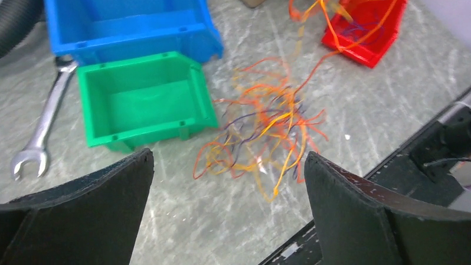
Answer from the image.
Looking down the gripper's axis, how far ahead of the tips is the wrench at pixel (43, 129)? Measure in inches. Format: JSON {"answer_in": 6.2}
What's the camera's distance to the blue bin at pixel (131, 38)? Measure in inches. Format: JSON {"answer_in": 13.6}
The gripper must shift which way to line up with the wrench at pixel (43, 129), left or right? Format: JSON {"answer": "left"}
